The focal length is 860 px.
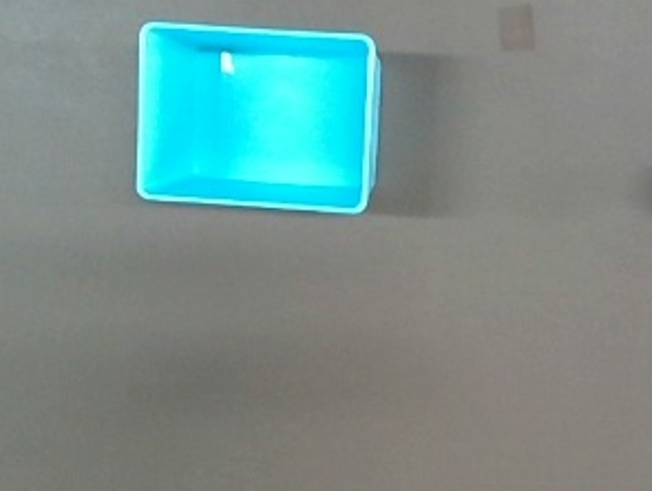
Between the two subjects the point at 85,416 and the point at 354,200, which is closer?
the point at 354,200

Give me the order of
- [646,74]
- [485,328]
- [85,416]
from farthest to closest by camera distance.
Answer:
[85,416] → [485,328] → [646,74]

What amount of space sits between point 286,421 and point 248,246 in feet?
0.422

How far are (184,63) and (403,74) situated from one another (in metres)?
0.146

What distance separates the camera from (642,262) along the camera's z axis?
1.852ft

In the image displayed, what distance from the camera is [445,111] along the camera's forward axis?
0.578 m

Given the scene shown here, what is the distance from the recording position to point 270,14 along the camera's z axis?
593 mm

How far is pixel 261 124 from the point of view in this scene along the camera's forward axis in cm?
60.8

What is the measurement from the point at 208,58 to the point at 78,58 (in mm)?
92

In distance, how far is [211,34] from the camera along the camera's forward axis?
554mm

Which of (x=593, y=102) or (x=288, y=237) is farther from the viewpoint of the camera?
(x=288, y=237)

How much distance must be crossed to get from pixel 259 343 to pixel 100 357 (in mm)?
117

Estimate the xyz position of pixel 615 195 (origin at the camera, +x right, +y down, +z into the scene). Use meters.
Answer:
(0.197, -0.034, 0.562)

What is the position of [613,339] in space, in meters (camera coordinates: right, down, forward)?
(0.199, 0.066, 0.576)

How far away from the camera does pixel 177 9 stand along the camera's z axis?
60.6 centimetres

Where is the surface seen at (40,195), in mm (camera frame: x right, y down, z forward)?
(-197, -36, 647)

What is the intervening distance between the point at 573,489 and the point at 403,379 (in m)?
0.145

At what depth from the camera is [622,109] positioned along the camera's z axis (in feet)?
1.813

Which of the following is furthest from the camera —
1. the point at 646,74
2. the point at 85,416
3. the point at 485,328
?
the point at 85,416

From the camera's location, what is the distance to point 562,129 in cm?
56.3

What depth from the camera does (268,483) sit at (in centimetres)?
64.4

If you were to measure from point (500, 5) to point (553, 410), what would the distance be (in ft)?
0.930

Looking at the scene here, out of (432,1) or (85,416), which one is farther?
(85,416)
